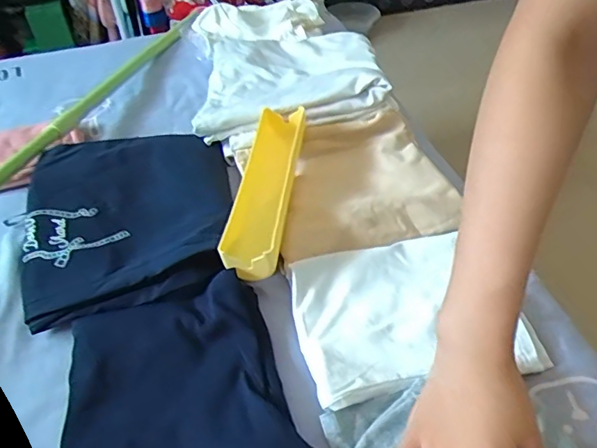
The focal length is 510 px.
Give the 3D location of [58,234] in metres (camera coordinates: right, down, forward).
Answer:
(-0.259, 0.012, 0.555)

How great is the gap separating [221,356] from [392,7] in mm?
1916

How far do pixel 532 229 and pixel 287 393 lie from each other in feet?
0.835

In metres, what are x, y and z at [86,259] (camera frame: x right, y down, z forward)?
(-0.224, 0.037, 0.542)

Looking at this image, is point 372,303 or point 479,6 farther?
point 479,6

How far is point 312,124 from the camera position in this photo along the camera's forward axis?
2.257 ft

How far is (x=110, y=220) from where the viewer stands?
1.901ft

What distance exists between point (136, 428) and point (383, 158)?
42.4cm

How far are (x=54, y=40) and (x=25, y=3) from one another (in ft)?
0.649

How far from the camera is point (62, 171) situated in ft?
2.038

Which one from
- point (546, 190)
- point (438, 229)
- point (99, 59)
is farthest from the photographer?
point (99, 59)

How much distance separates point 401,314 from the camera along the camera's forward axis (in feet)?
1.669

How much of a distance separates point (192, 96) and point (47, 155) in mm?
265

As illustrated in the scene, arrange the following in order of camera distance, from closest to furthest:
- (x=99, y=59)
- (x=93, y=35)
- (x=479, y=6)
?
(x=99, y=59)
(x=93, y=35)
(x=479, y=6)

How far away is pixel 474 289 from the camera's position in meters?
0.328

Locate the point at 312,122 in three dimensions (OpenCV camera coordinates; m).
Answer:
(0.019, -0.136, 0.688)

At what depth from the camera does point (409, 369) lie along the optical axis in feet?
1.510

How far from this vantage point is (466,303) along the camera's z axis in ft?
1.086

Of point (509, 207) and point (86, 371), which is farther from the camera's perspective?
point (86, 371)

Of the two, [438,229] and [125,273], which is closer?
[125,273]

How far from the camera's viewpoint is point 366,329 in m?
0.493

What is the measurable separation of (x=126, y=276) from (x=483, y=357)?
350 millimetres

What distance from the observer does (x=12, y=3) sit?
136.0cm
